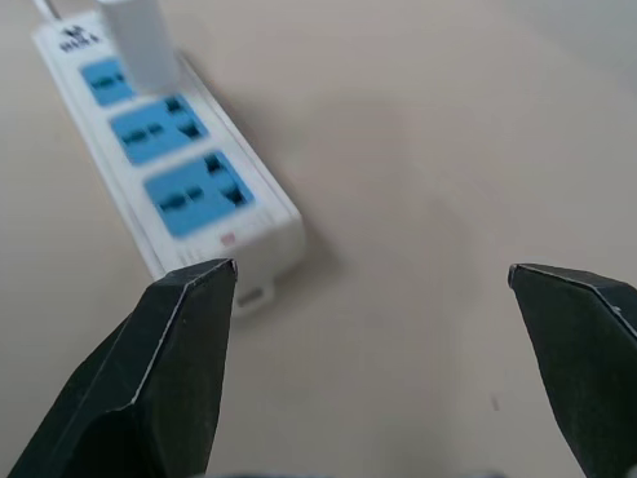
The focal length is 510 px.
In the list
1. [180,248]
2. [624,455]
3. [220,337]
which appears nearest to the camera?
[624,455]

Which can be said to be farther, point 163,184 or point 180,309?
point 163,184

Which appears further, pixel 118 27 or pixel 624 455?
pixel 118 27

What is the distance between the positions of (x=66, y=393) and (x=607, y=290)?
0.075 meters

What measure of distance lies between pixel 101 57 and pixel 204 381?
212 mm

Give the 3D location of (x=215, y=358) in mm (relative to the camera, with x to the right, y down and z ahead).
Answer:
(-17, 20, 86)

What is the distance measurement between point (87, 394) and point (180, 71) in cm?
20.3

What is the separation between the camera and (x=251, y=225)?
0.192m

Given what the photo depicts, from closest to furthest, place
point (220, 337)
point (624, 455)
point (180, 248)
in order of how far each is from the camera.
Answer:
point (624, 455)
point (220, 337)
point (180, 248)

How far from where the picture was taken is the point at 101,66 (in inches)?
9.34

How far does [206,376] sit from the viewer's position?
80mm

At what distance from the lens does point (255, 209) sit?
0.196m

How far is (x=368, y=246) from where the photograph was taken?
227 millimetres

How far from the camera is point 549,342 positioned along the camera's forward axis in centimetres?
8.7

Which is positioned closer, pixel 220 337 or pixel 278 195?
pixel 220 337

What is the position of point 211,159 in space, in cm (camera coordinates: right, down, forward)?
(-4.4, -3.3, 21.2)

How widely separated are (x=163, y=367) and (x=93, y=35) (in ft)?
0.773

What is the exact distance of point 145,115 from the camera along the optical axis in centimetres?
22.2

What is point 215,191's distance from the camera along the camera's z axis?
0.200 m

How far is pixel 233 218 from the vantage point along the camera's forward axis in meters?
0.193

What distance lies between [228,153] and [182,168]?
0.064 feet

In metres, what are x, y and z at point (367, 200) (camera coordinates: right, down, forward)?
(0.023, -0.018, 0.242)

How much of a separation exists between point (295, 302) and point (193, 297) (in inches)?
5.37
